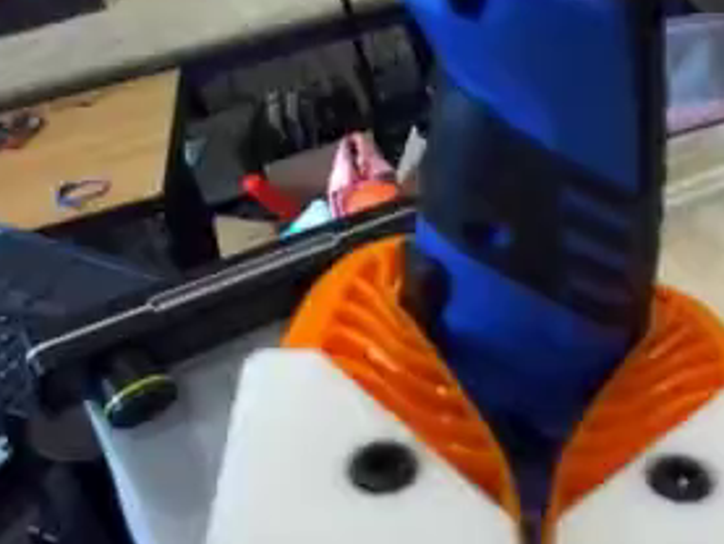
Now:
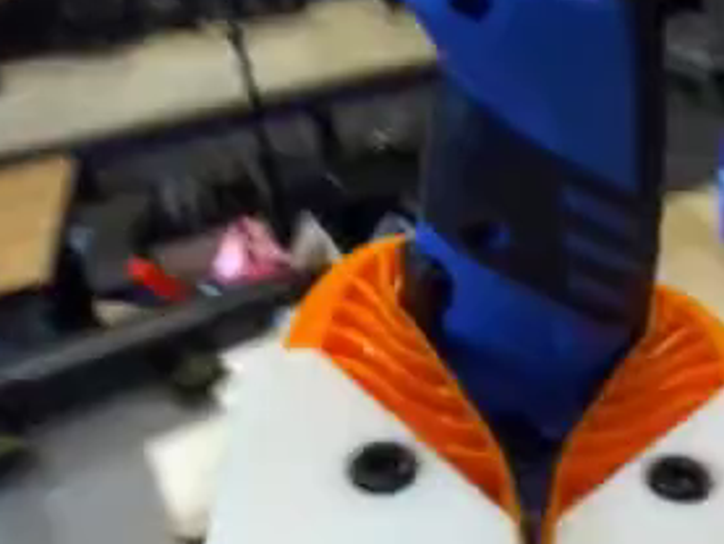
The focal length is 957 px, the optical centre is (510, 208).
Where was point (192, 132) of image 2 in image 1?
[290, 43]
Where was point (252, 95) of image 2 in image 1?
[346, 8]
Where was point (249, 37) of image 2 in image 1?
out of view
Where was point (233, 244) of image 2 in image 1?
[342, 162]
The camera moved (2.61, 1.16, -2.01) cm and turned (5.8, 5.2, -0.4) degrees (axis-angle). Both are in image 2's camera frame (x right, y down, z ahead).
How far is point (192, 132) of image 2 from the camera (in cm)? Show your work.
Match in image 1: (290, 43)
Lens distortion: small
Corrected for the turn = (290, 43) rotated by (-5.8, -5.2, 0.4) degrees = (201, 137)
Shift in x = 201 − 192 = 9 px, too small to triangulate
Depth ≈ 216.5 cm
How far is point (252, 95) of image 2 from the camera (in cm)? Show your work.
Match in image 1: (346, 8)
Lens distortion: small
Corrected for the turn = (346, 8) rotated by (-5.8, -5.2, 0.4) degrees = (259, 103)
Shift in y = 103 − 95 = 8 px, too small to triangulate
Depth ≈ 214.8 cm
